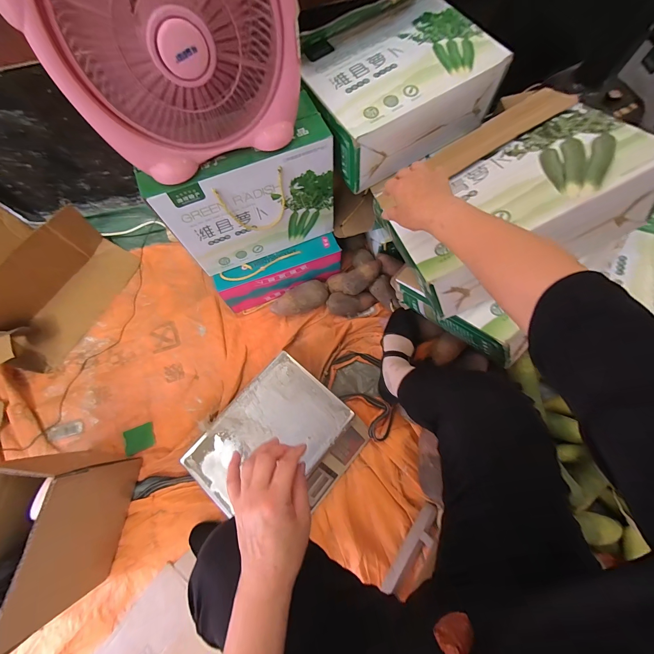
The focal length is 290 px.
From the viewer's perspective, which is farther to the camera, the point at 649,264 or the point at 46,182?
the point at 46,182

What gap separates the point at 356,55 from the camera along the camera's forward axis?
1.911 feet

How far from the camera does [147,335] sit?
2.783 feet

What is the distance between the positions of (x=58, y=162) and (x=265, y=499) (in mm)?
1018

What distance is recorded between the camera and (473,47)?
22.02 inches

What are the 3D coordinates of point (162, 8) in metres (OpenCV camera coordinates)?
(-0.190, -0.368, 0.334)

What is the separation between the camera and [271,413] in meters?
0.672

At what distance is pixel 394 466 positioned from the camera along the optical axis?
716 millimetres

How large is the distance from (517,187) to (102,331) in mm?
1080

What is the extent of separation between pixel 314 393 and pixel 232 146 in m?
0.520

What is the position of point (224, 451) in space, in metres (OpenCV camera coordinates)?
(-0.229, 0.278, 0.646)

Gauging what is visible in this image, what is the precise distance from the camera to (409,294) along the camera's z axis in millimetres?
658

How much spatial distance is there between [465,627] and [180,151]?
706 millimetres

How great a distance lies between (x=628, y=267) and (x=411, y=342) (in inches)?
18.37

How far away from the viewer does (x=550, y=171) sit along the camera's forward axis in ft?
1.460

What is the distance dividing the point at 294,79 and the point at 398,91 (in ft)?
0.678

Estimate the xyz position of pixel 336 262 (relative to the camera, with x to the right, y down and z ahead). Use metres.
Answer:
(0.027, -0.179, 0.806)

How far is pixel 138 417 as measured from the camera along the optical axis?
0.783 meters

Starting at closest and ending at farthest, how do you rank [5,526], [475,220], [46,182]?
[475,220] → [5,526] → [46,182]

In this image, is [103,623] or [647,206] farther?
[103,623]

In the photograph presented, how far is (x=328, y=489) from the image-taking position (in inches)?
27.54

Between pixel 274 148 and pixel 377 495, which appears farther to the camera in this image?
pixel 377 495

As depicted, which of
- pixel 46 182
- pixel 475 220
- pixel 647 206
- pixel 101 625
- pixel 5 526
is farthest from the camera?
pixel 46 182
